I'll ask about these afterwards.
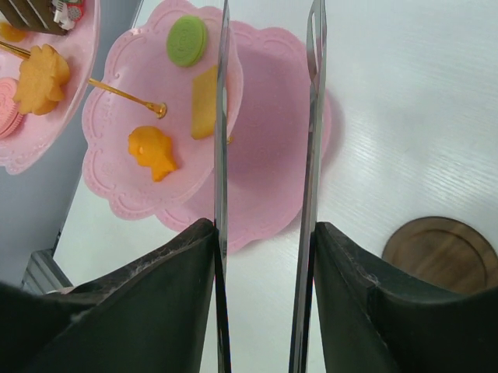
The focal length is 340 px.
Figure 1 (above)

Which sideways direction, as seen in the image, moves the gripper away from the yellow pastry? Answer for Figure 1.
Right

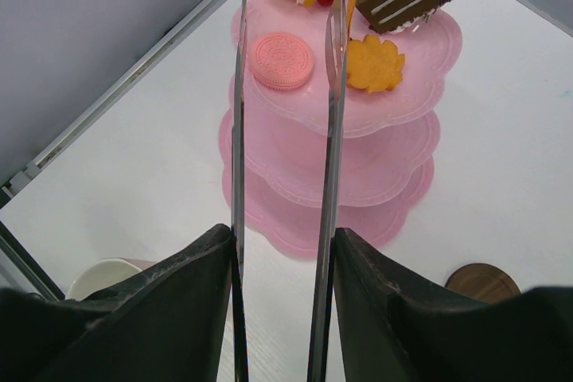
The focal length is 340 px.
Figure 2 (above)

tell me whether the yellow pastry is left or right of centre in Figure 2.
Right

